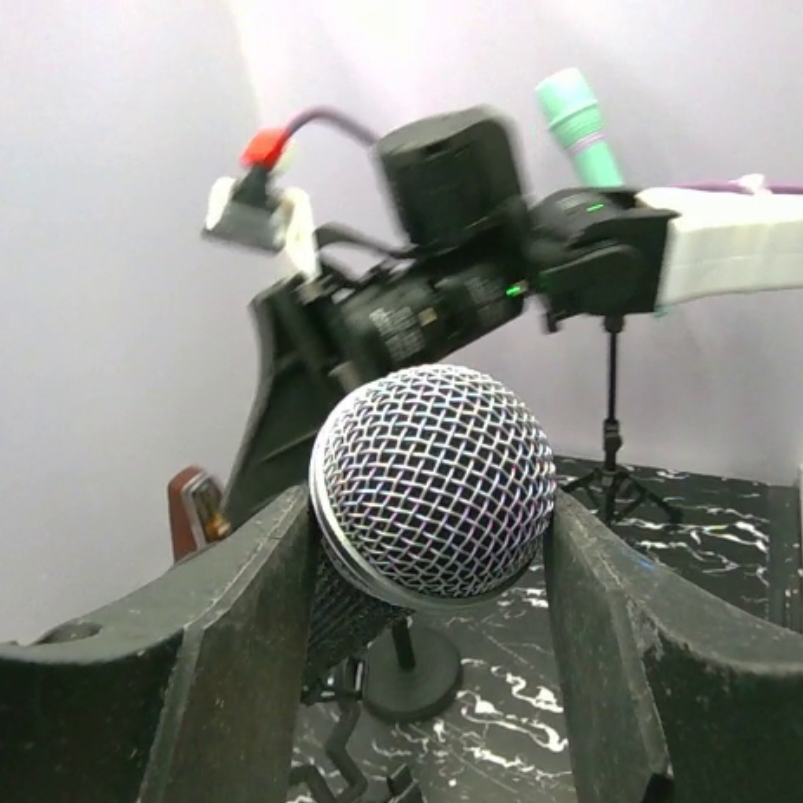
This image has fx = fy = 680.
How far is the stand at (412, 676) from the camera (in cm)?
72.2
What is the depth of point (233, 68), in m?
0.86
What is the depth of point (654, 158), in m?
0.75
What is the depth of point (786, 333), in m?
0.81
